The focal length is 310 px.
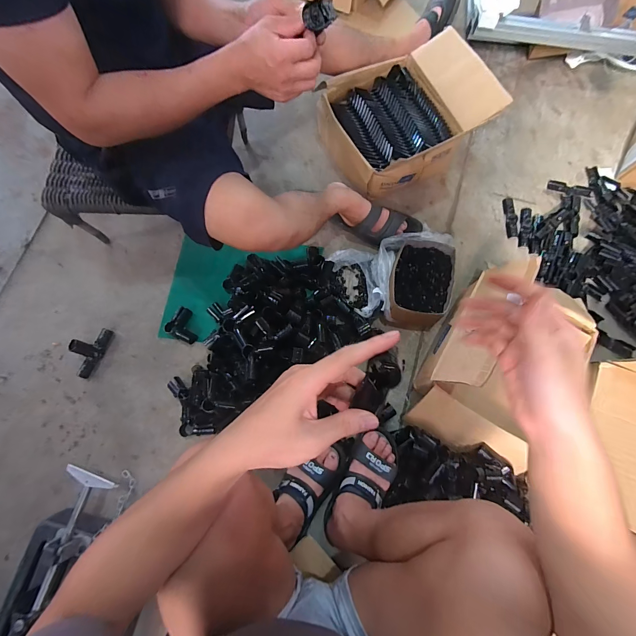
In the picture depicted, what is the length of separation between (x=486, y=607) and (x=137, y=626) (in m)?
0.741

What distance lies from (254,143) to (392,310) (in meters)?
0.698

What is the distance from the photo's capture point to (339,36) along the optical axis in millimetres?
865

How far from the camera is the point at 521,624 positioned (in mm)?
316

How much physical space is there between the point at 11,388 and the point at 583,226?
1.616 meters

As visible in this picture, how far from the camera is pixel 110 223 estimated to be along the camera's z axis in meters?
0.930

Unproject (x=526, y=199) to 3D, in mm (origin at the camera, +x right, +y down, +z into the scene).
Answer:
(624, -353, 932)

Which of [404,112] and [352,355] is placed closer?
[352,355]

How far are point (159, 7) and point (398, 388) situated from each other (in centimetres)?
92.0

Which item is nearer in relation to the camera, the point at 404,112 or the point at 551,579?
the point at 551,579

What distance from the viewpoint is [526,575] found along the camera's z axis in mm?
315

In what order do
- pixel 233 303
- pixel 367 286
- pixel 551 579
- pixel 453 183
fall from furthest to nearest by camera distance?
pixel 453 183, pixel 367 286, pixel 233 303, pixel 551 579

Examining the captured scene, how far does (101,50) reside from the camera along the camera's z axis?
468 mm

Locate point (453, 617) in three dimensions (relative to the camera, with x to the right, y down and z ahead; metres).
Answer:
(0.145, 0.319, 0.331)

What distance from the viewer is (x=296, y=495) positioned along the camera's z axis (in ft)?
2.137

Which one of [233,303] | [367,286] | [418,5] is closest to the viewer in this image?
[233,303]

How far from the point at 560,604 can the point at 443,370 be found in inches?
15.48

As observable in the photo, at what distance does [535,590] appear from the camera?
31.1 cm

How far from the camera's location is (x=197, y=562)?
1.097 feet

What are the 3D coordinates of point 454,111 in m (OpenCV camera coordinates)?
(0.361, -0.545, 0.822)

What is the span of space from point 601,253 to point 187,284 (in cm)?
111.6

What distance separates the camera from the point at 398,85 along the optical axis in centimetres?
92.2

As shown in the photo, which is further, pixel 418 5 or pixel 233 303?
pixel 418 5
